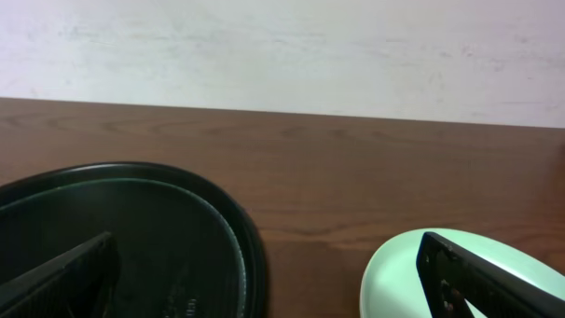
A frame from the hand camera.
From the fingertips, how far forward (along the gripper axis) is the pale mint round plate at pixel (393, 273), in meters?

Around 0.129 m.

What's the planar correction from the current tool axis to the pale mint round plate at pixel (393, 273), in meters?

Right by 0.116 m / down by 0.143 m.

